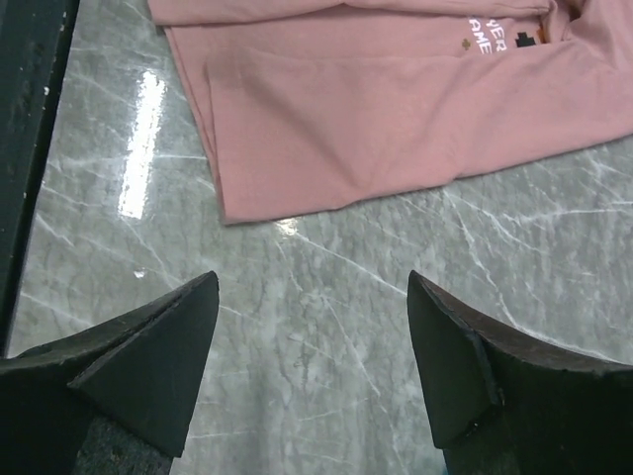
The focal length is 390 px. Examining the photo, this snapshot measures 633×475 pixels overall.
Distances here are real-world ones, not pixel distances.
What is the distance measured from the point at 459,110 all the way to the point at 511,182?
0.088m

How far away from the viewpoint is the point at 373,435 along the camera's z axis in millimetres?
308

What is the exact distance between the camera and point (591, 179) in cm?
40.8

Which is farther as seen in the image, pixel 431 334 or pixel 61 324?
pixel 61 324

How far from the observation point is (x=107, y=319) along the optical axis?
0.890 feet

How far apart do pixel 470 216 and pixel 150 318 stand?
12.65 inches

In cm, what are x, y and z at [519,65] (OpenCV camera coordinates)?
(20.2, -17.5, 39.7)

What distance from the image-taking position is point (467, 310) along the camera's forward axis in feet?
0.347

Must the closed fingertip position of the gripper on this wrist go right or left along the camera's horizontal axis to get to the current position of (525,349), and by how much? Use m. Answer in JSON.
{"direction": "right", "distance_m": 0.046}

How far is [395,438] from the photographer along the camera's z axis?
0.312 metres

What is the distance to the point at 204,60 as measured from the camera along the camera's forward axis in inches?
12.30

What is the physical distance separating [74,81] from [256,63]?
13.6cm

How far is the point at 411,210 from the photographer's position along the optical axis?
34.6 cm

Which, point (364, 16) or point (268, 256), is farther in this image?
point (364, 16)

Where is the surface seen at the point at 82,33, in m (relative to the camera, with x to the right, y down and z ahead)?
(-0.185, -0.155, 0.295)

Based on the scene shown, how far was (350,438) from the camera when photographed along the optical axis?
303 mm

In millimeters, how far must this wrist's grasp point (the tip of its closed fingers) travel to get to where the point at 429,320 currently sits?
50

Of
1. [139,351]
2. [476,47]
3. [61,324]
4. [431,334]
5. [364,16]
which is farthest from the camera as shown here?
[476,47]

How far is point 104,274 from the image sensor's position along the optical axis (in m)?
0.275

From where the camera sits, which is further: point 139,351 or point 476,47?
point 476,47

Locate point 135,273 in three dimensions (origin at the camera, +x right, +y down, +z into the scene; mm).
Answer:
(-136, 28, 280)

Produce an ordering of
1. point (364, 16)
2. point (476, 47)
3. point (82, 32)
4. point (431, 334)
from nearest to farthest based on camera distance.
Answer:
1. point (431, 334)
2. point (82, 32)
3. point (364, 16)
4. point (476, 47)

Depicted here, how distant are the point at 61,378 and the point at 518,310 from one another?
37.6 centimetres

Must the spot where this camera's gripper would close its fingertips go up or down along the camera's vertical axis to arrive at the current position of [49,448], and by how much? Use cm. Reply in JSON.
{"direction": "down", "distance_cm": 1.7}

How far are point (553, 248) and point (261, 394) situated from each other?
30.7 centimetres

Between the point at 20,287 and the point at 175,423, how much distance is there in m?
0.224

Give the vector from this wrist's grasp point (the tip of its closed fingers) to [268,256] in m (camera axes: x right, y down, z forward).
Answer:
(-0.038, -0.002, 0.158)
